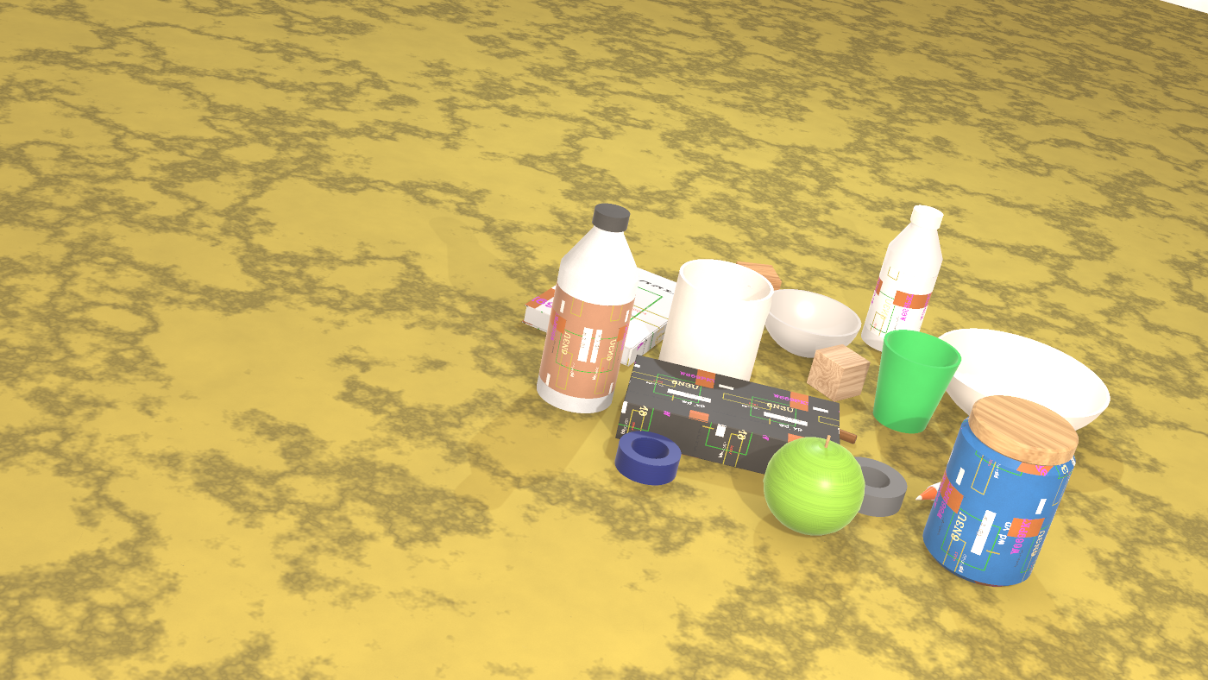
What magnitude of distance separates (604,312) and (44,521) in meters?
0.465

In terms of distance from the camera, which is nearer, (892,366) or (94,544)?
(94,544)

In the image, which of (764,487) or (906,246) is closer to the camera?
(764,487)

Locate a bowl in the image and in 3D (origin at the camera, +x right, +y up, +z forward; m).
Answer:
(811, 319), at (0.214, 0.021, 1.462)

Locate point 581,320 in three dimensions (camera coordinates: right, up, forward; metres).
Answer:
(-0.019, 0.016, 1.192)

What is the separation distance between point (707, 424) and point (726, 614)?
8.32 inches

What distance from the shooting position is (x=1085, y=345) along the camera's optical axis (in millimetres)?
1579

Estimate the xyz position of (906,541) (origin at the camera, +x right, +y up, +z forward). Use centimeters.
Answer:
(24.5, -16.3, 114.9)

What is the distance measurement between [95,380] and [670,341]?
50.0 centimetres

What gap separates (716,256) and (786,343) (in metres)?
0.236

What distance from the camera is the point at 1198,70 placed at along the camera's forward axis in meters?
3.024

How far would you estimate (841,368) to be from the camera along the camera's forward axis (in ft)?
4.354

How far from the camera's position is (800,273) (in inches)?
63.16

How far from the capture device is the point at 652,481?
3.770 ft

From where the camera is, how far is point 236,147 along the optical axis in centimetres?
161.6

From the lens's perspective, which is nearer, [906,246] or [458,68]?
[906,246]

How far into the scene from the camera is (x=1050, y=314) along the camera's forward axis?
1640 millimetres

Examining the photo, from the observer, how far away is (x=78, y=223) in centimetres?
137.0
